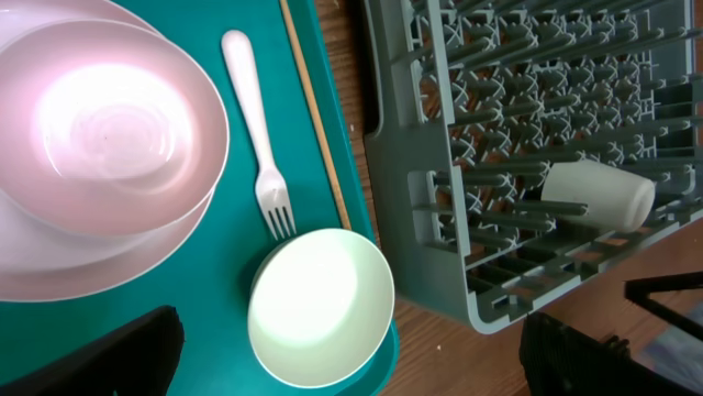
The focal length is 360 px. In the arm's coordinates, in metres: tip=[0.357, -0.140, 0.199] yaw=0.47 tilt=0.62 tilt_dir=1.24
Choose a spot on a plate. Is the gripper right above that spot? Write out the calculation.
Plate: pixel (66, 259)
Going straight down, the gripper lands at: (230, 231)
Error right in the image ≈ -0.103 m
Error up in the image ≈ -0.013 m
Image right, in the arm's axes = (cos(yaw), sin(yaw)) = (cos(0.47), sin(0.47)) = (0.892, 0.453)
Image up, in the arm's axes = (-sin(yaw), cos(yaw)) = (-0.453, 0.892)
Move = error right × image right + error up × image up = -0.103 × (0.892, 0.453) + (-0.013) × (-0.453, 0.892) = (-0.086, -0.058) m
New position = tip + move = (0.357, -0.140) + (-0.086, -0.058) = (0.271, -0.198) m
Length of the move = √((-0.086)² + (-0.058)²) = 0.104 m
Lined up (within 0.02 m)? 0.104 ≥ 0.02, so no
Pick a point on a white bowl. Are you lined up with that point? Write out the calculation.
White bowl: pixel (105, 126)
Going straight down, the gripper lands at: (230, 231)
Error right in the image ≈ -0.080 m
Error up in the image ≈ 0.073 m
Image right, in the arm's axes = (cos(yaw), sin(yaw)) = (cos(0.47), sin(0.47)) = (0.892, 0.453)
Image up, in the arm's axes = (-sin(yaw), cos(yaw)) = (-0.453, 0.892)
Move = error right × image right + error up × image up = -0.080 × (0.892, 0.453) + 0.073 × (-0.453, 0.892) = (-0.104, 0.029) m
New position = tip + move = (0.357, -0.140) + (-0.104, 0.029) = (0.253, -0.111) m
Length of the move = √((-0.104)² + 0.029²) = 0.108 m
Lined up (within 0.02 m)? 0.108 ≥ 0.02, so no
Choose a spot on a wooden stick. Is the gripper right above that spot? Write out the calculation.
Wooden stick: pixel (313, 110)
Going straight down, the gripper lands at: (230, 231)
Error right in the image ≈ 0.066 m
Error up in the image ≈ 0.099 m
Image right, in the arm's axes = (cos(yaw), sin(yaw)) = (cos(0.47), sin(0.47)) = (0.892, 0.453)
Image up, in the arm's axes = (-sin(yaw), cos(yaw)) = (-0.453, 0.892)
Move = error right × image right + error up × image up = 0.066 × (0.892, 0.453) + 0.099 × (-0.453, 0.892) = (0.014, 0.118) m
New position = tip + move = (0.357, -0.140) + (0.014, 0.118) = (0.371, -0.022) m
Length of the move = √(0.014² + 0.118²) = 0.119 m
Lined up (within 0.02 m)? 0.119 ≥ 0.02, so no
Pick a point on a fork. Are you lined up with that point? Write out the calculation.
Fork: pixel (255, 132)
Going straight down, the gripper lands at: (230, 231)
Error right in the image ≈ 0.017 m
Error up in the image ≈ 0.075 m
Image right, in the arm's axes = (cos(yaw), sin(yaw)) = (cos(0.47), sin(0.47)) = (0.892, 0.453)
Image up, in the arm's axes = (-sin(yaw), cos(yaw)) = (-0.453, 0.892)
Move = error right × image right + error up × image up = 0.017 × (0.892, 0.453) + 0.075 × (-0.453, 0.892) = (-0.019, 0.075) m
New position = tip + move = (0.357, -0.140) + (-0.019, 0.075) = (0.338, -0.065) m
Length of the move = √((-0.019)² + 0.075²) = 0.077 m
Lined up (within 0.02 m)? 0.077 ≥ 0.02, so no
